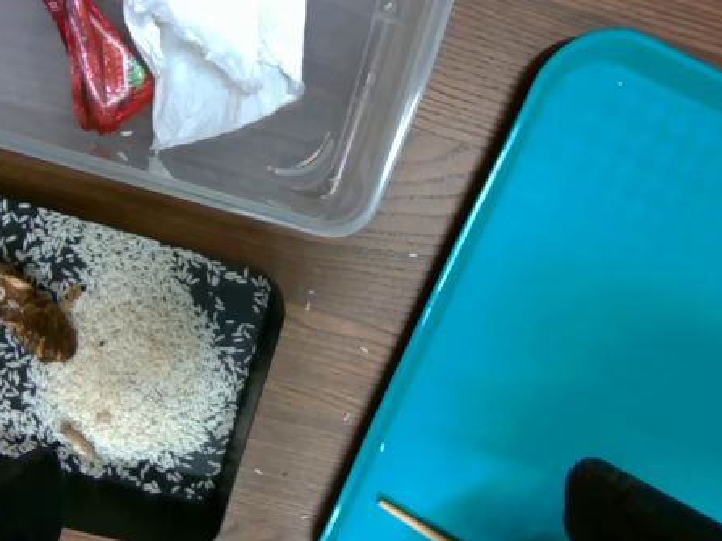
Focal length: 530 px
[INFO] white napkin in view: yes
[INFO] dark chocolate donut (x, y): dark chocolate donut not found
[INFO] forward end effector travel left to the red wrapper: 225 mm
[INFO] brown scrap position in the image: (25, 310)
